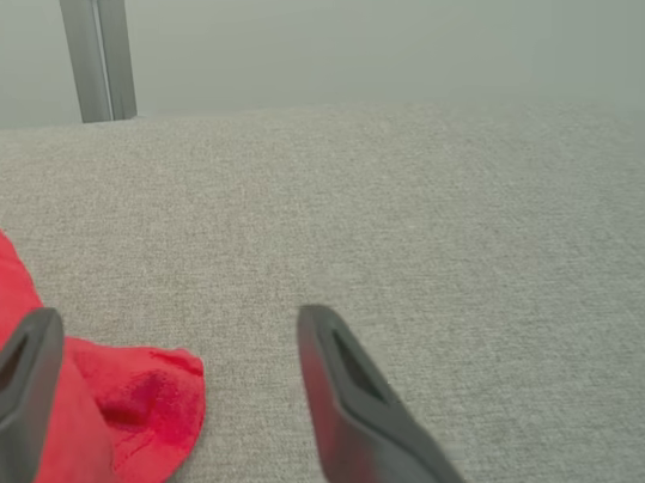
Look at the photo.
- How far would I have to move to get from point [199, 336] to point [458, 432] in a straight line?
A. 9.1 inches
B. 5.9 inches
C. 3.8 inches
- C
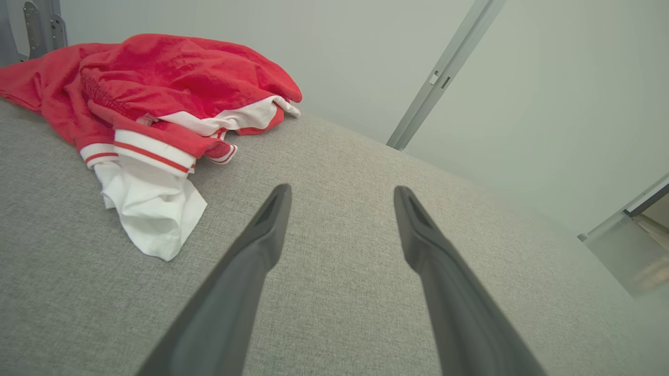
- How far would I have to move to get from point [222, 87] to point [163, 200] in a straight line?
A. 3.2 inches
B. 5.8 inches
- B
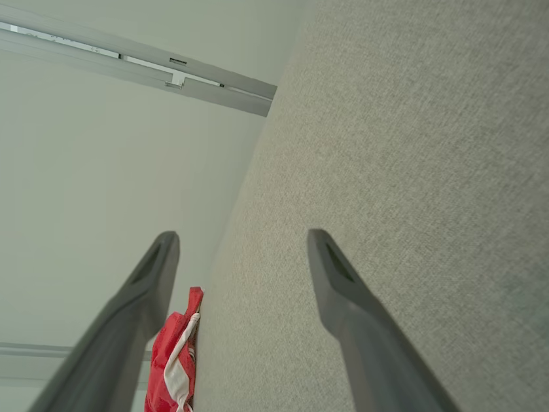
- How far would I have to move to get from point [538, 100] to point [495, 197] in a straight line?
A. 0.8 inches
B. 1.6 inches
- B
